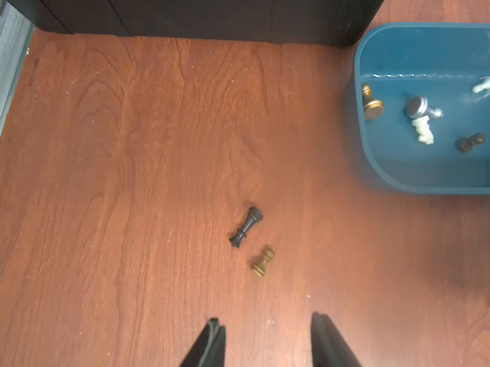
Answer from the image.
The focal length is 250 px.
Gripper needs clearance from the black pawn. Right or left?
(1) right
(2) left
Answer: 2
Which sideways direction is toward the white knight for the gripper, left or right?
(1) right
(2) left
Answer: 1
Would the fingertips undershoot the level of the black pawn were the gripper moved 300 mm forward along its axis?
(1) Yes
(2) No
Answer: 2
